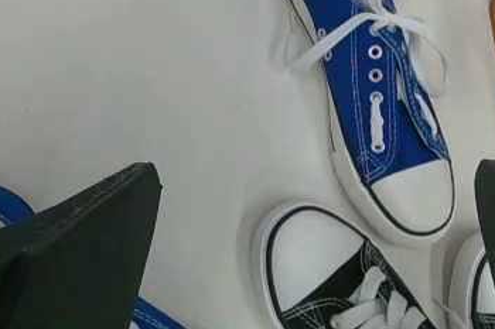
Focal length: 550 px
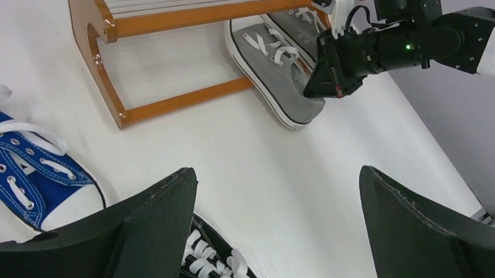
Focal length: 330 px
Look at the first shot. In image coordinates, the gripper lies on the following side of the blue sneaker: left.
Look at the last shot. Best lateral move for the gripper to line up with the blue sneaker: left.
